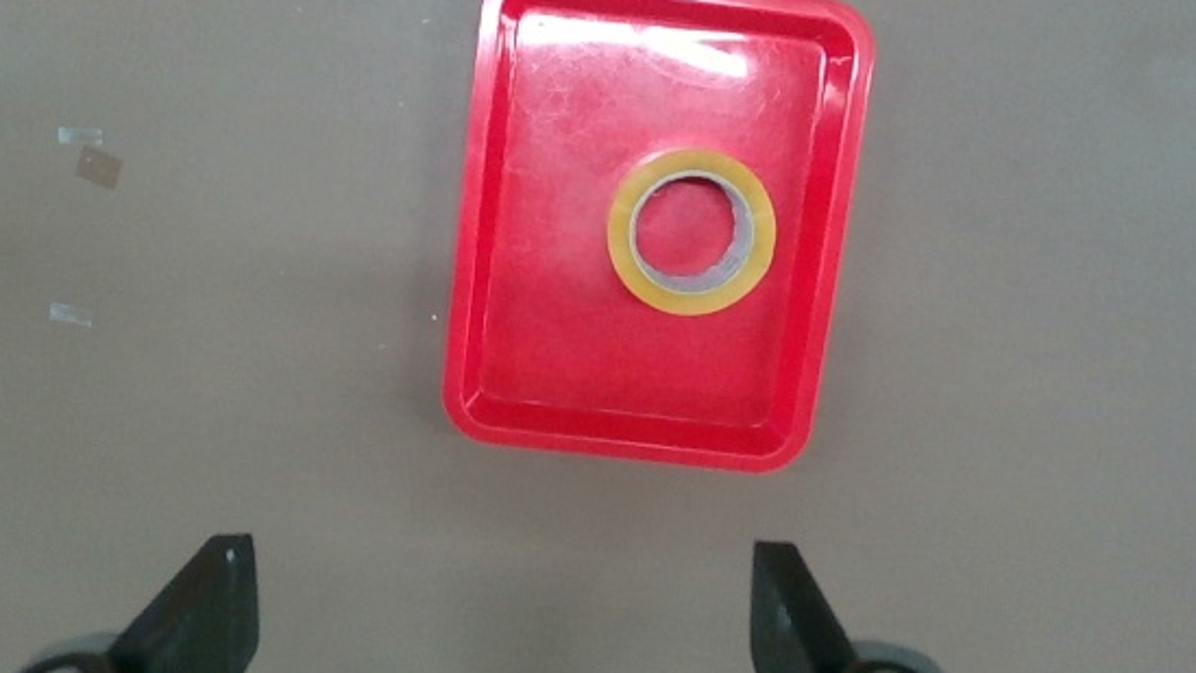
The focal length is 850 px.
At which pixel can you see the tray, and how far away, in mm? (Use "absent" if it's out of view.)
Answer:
<563, 164>, 602 mm
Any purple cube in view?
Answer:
no
